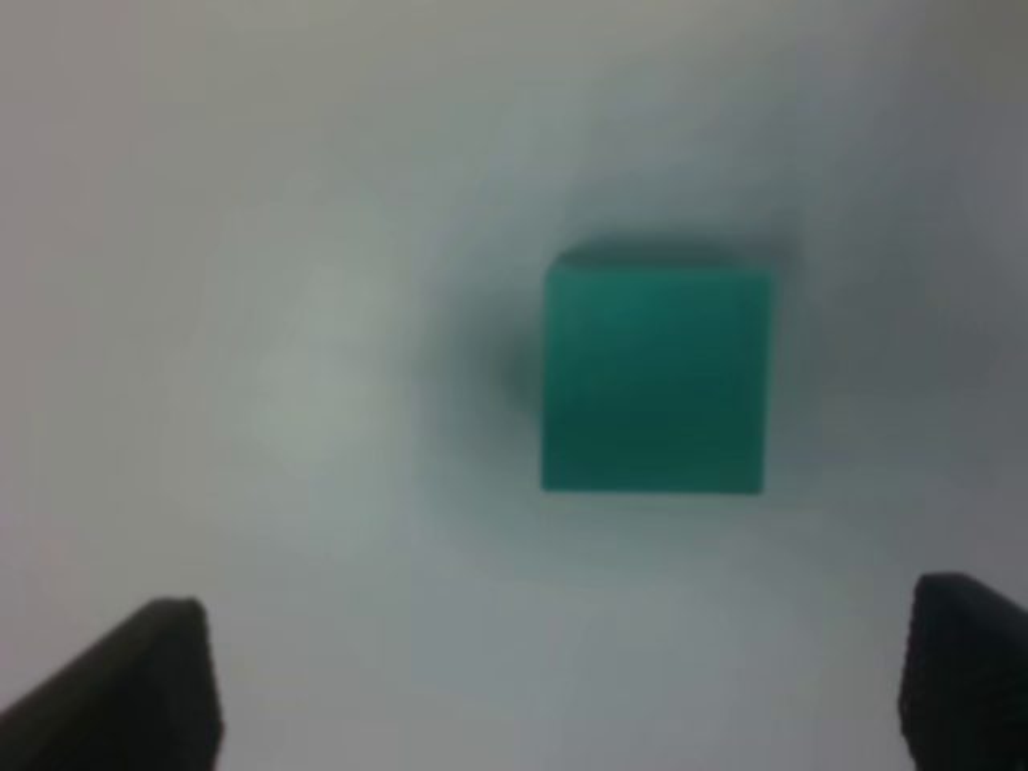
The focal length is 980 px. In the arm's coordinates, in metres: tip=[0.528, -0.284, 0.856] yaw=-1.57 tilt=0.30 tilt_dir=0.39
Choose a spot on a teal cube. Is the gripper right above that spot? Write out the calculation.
Teal cube: pixel (654, 375)
Where the gripper would land: (562, 475)
Offset right in the image ≈ 0.017 m
Offset up in the image ≈ 0.026 m
Image right, in the arm's axes = (cos(yaw), sin(yaw)) = (cos(-1.57), sin(-1.57)) = (0.001, -1.000)
Image up, in the arm's axes = (-sin(yaw), cos(yaw)) = (1.000, 0.001)
Move = offset right × image right + offset up × image up = 0.017 × (0.001, -1.000) + 0.026 × (1.000, 0.001) = (0.026, -0.017) m
Goal = tip + move = (0.528, -0.284) + (0.026, -0.017) = (0.554, -0.301) m
Length of the move = √(0.026² + (-0.017)²) = 0.031 m
Lined up (within 0.02 m)? 0.031 ≥ 0.02, so no
